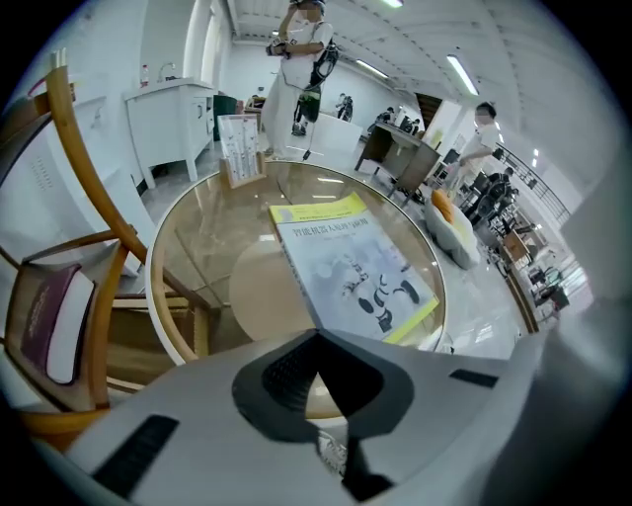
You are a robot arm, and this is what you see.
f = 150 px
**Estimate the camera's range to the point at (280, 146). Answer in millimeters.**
It's 1367 mm away.

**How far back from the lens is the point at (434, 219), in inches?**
It's about 49.5 in away.

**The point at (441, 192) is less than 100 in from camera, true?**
Yes.

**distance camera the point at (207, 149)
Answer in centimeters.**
It's 146.8 cm away.

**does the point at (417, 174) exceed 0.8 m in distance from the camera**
Yes.

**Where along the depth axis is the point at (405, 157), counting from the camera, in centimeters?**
Around 142.8 cm.

